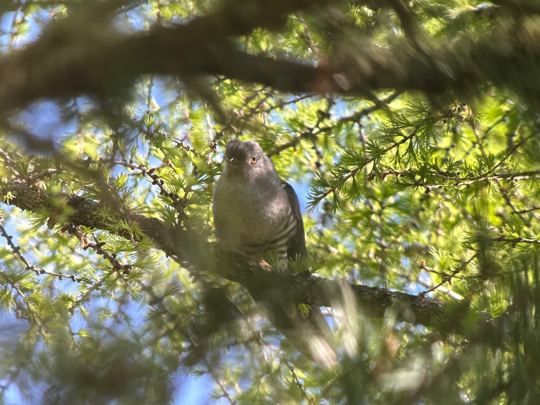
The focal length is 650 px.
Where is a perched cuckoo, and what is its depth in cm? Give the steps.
Pixel: (265, 233)
Edges: (231, 141), (325, 364)
Size in pixels = √((325 − 231)² + (364 − 141)²) = 242 px
True size ≈ 26.0 cm
Depth = focal length × true size / size in pixels = 650 × 26.0 / 242 = 69.8 cm
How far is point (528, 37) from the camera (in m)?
0.373
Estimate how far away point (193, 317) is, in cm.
37.3
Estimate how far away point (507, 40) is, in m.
0.374
